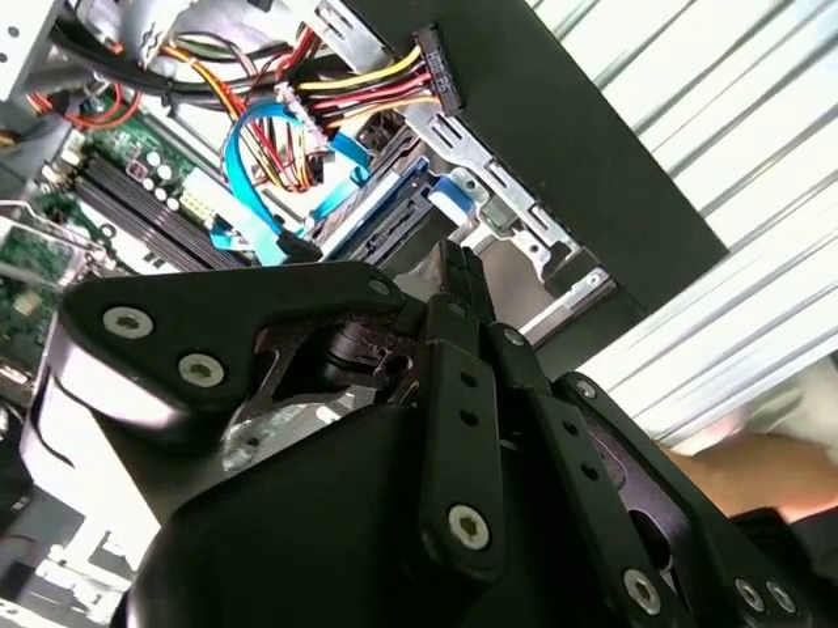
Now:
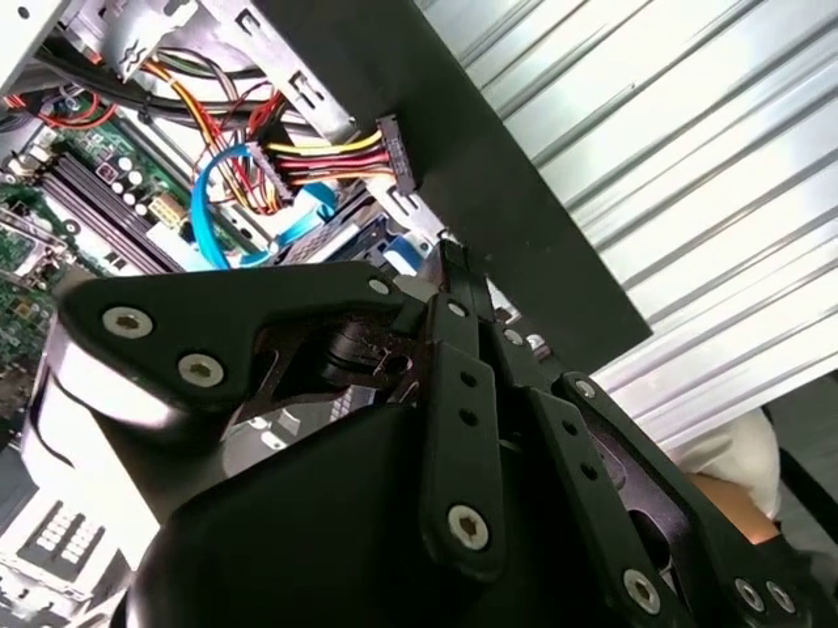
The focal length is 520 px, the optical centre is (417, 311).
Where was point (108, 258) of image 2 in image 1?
[146, 259]
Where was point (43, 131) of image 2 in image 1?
[72, 136]
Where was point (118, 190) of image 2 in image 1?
[149, 186]
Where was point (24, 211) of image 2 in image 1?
[61, 219]
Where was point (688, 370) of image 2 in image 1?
[750, 320]
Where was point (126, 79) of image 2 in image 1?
[146, 66]
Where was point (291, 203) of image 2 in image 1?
[321, 175]
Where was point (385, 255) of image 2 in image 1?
[431, 199]
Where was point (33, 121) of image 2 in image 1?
[61, 125]
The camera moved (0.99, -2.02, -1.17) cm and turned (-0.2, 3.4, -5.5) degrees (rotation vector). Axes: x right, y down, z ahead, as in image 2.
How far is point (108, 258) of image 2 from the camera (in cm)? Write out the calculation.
In image 1: (146, 259)
Lens distortion: small
Without the rotation = (146, 259) rotated by (0.2, -3.4, 5.5) degrees = (112, 227)
Disparity in y = 227 - 258 = -31 px
Pixels from centre = 227 - 311 = -84 px
Depth = (focal length * move down - pixels from centre * move ahead) / disparity = (520 * (-2.02) - (-84) * (-1.17)) / (-31) = (-1050.4 - 98.28) / (-31) = -1148.68 / (-31) = 37.1 cm
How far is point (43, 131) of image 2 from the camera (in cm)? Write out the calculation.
In image 1: (72, 136)
Lens distortion: small
Without the rotation = (72, 136) rotated by (0.2, -3.4, 5.5) degrees = (45, 91)
Disparity in y = 91 - 131 = -40 px
Pixels from centre = 91 - 311 = -220 px
Depth = (focal length * move down - pixels from centre * move ahead) / disparity = (520 * (-2.02) - (-220) * (-1.17)) / (-40) = (-1050.4 - 257.4) / (-40) = -1307.8 / (-40) = 32.7 cm
